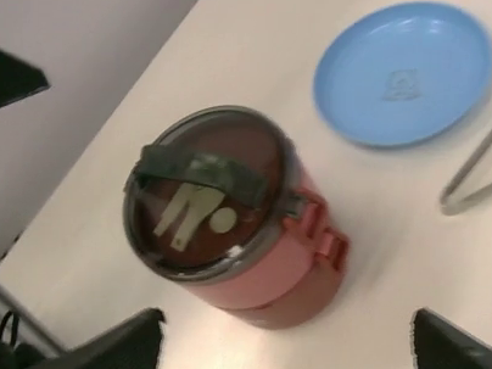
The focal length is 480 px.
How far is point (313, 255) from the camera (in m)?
0.379
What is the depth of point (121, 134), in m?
0.687
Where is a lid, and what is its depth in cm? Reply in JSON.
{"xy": [202, 179], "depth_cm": 31.6}
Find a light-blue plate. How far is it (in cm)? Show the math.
Pixel: (408, 70)
Edge pixels: (323, 117), (484, 29)
Size in the image = √((484 - 323)² + (117 - 29)²) = 183 px
Actual size ≈ 19.8 cm
Depth = focal length · actual size / size in the image = 480 · 19.8 / 183 = 51.9 cm
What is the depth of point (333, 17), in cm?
63.3
